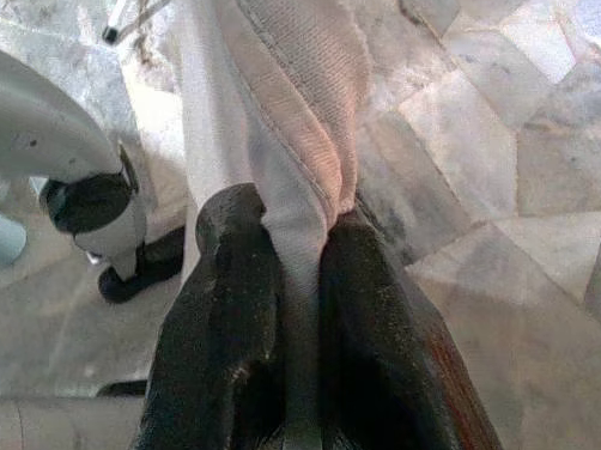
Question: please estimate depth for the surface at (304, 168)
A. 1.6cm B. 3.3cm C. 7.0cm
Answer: C.

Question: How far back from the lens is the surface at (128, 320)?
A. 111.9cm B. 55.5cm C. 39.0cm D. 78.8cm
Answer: D.

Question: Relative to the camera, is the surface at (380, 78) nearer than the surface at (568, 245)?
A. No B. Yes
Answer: A.

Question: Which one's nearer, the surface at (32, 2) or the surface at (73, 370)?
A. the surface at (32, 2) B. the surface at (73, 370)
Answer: B.

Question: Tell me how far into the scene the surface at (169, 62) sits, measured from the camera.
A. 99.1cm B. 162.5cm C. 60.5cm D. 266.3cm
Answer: A.

